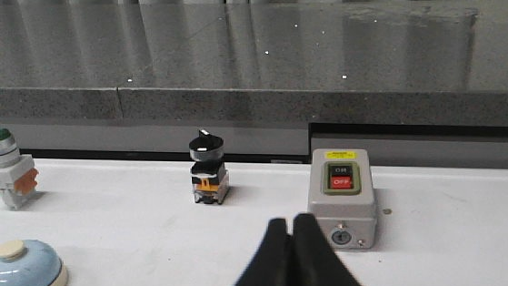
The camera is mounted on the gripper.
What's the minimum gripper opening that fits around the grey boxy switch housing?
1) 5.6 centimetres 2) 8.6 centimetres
1)

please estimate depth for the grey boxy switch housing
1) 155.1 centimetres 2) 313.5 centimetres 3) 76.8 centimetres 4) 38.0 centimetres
4)

